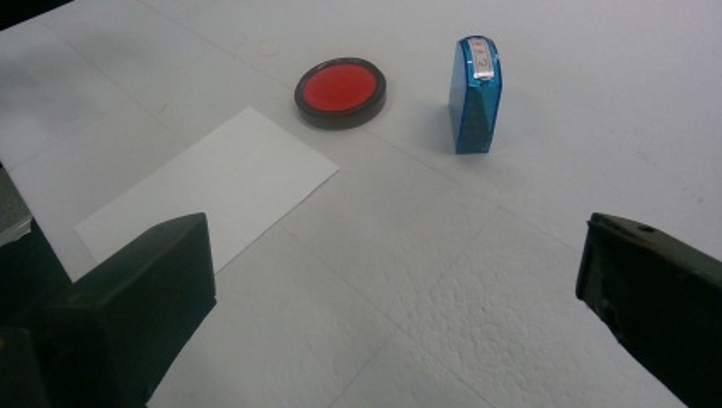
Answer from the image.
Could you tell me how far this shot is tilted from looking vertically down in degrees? 35
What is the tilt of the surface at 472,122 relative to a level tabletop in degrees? 88
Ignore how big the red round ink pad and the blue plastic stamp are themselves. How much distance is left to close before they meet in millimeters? 46
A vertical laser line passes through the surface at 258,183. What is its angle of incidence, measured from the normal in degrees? 1
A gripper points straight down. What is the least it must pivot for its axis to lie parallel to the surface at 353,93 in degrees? 88
